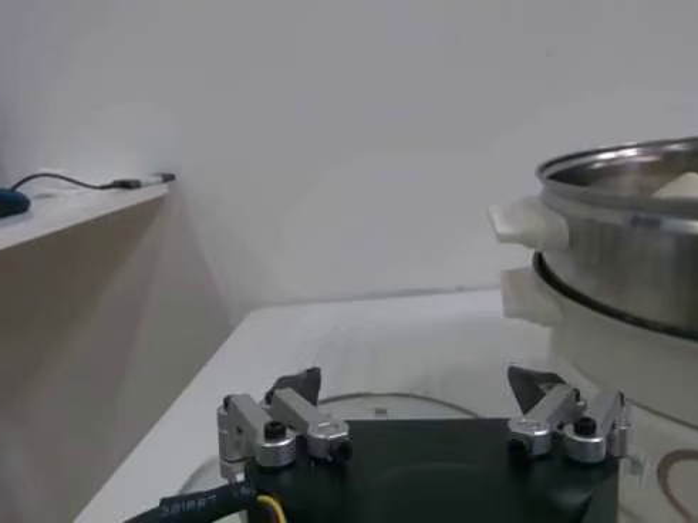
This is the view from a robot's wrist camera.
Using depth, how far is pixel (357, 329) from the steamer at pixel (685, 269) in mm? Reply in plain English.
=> Pixel (357, 329) and the steamer at pixel (685, 269) are 462 millimeters apart.
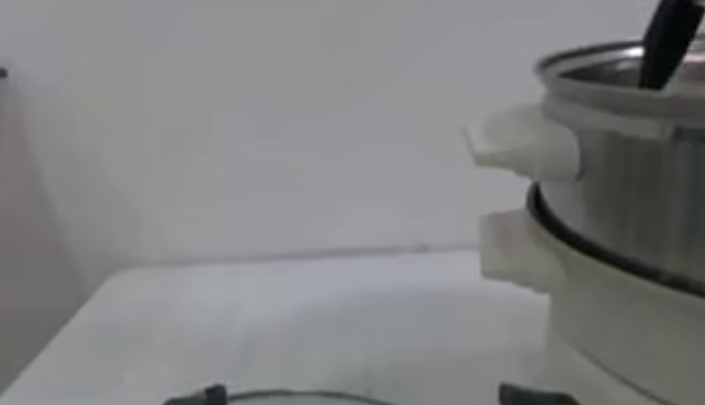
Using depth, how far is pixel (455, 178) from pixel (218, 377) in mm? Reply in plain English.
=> Pixel (455, 178) and pixel (218, 377) are 327 millimeters apart.
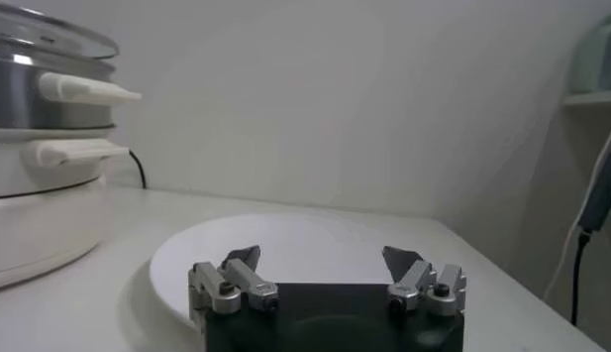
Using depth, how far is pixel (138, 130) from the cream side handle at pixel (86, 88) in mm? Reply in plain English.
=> Pixel (138, 130) and the cream side handle at pixel (86, 88) are 410 millimeters apart.
